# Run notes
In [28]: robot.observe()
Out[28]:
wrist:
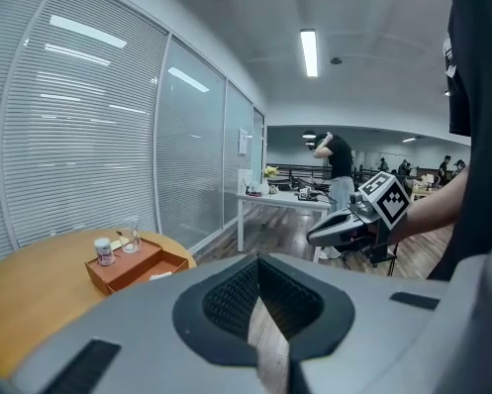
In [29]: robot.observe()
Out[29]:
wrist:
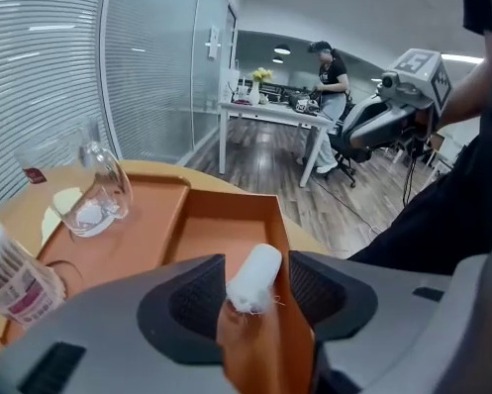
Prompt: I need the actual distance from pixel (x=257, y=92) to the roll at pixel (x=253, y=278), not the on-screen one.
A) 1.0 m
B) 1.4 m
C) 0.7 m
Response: B

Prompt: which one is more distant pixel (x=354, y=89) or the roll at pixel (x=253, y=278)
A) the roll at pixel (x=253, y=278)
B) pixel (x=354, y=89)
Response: B

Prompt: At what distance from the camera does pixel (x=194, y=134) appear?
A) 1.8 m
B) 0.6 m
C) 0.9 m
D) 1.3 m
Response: A

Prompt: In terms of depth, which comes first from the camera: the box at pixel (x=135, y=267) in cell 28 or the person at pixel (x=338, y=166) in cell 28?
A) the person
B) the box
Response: B

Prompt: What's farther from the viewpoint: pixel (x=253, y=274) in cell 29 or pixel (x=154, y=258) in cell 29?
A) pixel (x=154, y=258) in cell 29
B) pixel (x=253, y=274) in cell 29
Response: B

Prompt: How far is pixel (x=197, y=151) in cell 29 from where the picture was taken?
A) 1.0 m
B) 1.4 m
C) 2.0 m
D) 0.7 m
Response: C

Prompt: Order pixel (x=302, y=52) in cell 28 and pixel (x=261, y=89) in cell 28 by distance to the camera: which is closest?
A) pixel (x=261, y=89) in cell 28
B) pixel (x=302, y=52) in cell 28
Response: B

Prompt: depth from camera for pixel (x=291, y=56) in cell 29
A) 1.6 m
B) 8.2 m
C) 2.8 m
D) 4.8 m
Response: C

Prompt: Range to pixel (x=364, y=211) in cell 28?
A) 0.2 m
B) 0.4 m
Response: A

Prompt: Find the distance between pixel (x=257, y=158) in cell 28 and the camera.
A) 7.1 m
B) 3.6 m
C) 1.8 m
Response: B

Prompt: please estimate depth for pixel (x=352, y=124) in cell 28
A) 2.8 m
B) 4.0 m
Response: A

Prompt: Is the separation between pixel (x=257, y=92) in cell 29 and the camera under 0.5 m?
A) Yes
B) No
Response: B

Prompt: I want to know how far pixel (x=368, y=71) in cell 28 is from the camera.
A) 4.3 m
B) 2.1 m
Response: B

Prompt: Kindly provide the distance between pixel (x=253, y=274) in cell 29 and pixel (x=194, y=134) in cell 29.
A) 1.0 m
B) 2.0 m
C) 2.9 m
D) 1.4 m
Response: B

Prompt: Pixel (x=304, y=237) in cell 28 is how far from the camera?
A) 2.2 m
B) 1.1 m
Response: A

